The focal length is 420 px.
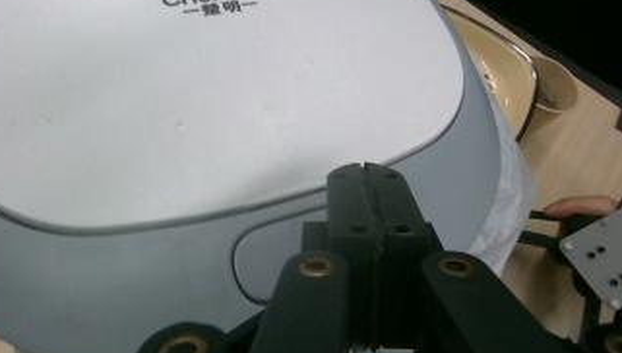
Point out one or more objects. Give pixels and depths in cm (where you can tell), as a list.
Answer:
- little grey button (274,260)
- grey lid (183,76): 13.3 cm

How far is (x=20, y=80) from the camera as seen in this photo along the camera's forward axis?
12.3 cm

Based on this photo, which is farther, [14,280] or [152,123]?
[152,123]

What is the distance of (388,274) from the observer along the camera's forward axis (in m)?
0.077

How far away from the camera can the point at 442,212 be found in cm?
13.2

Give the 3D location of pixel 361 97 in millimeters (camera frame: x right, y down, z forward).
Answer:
(17, -27, 142)

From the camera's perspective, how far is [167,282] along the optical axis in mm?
108

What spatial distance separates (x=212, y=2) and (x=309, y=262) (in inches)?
4.43

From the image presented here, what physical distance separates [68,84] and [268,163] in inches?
2.49

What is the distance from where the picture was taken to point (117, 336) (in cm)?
10.2

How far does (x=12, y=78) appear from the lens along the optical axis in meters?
0.123

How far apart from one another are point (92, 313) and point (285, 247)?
50mm

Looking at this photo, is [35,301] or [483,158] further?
[483,158]

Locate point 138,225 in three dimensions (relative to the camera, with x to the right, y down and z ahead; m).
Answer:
(-0.045, 0.013, 0.111)

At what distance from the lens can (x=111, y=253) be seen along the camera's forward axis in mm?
108

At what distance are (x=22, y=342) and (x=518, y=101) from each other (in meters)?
0.360

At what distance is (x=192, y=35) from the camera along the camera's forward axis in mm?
141

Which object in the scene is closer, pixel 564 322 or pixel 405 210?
pixel 405 210
